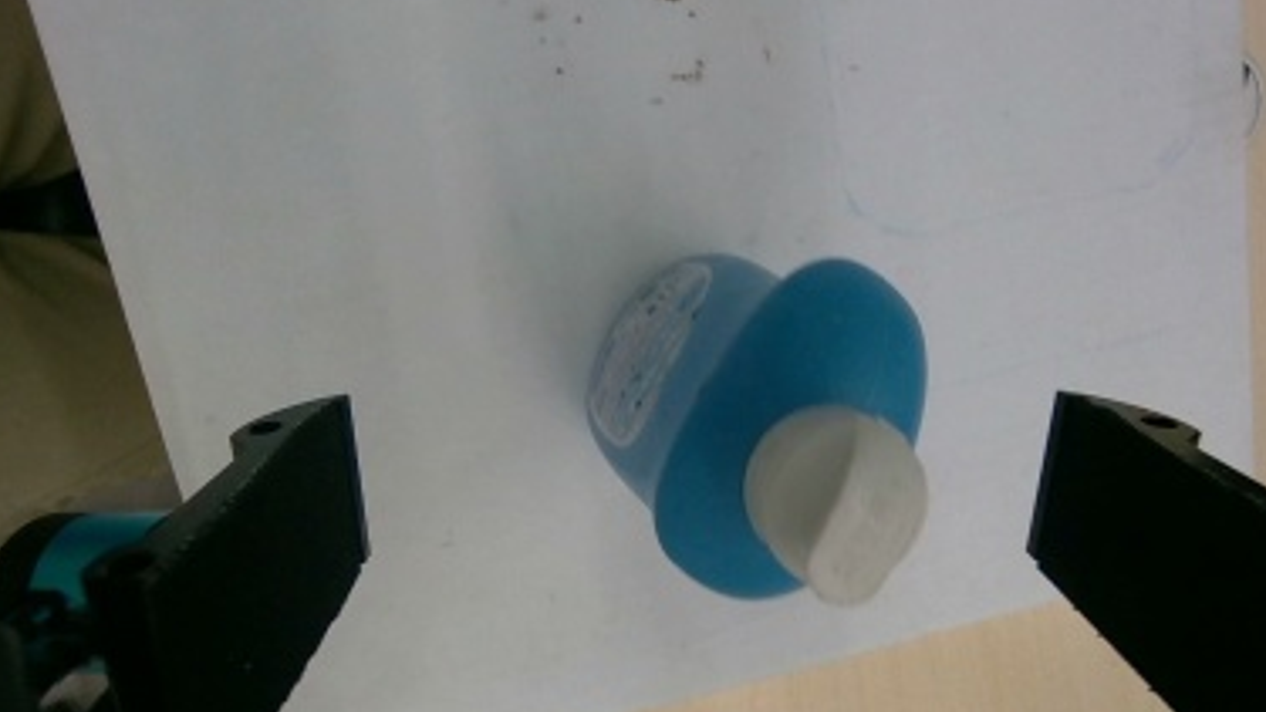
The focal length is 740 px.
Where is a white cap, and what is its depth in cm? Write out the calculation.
Position in the image: (835, 470)
Edges: (766, 433), (904, 553)
Apparent size = √((904 − 766)² + (553 − 433)²) = 183 px
Real size ≈ 3.3 cm
Distance = focal length × real size ÷ apparent size = 740 × 3.3 ÷ 183 = 13.3 cm
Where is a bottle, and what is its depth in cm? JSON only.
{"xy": [757, 369], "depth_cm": 15.6}
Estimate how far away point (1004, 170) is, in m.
0.33
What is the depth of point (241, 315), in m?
0.29
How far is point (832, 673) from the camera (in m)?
0.36
